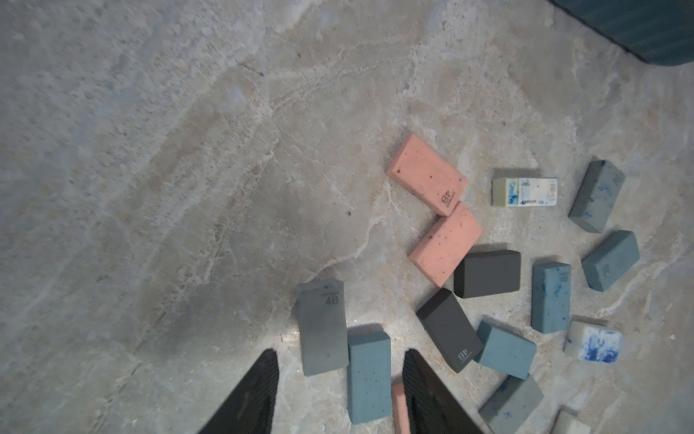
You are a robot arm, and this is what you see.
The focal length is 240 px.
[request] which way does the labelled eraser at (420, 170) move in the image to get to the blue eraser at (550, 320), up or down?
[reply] down
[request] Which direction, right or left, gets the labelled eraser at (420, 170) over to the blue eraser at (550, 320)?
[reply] right
